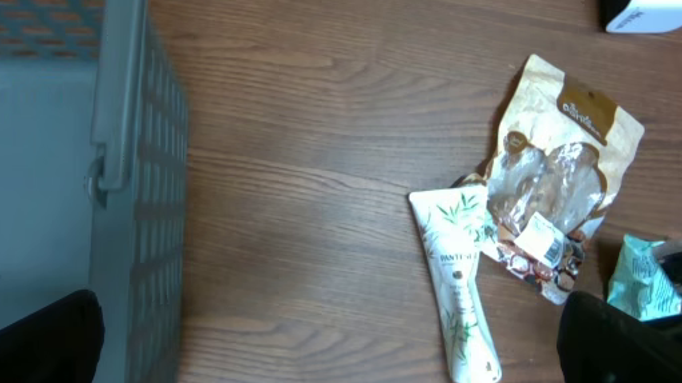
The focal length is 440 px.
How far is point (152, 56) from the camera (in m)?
0.269
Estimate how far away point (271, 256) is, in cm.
44.9
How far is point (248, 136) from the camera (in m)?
0.459
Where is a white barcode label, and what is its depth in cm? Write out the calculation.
Location: (539, 240)
Edges: (526, 228), (562, 254)
Apparent size = √((562 − 526)² + (254 − 228)²) = 44 px
Real size ≈ 4.6 cm
Depth = focal length × real size ÷ apparent size = 440 × 4.6 ÷ 44 = 46.0 cm
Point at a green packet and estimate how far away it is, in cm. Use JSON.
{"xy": [643, 294], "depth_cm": 41.7}
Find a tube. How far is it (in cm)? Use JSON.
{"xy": [457, 226], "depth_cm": 43.1}
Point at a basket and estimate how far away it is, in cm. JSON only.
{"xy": [42, 112], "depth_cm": 44.2}
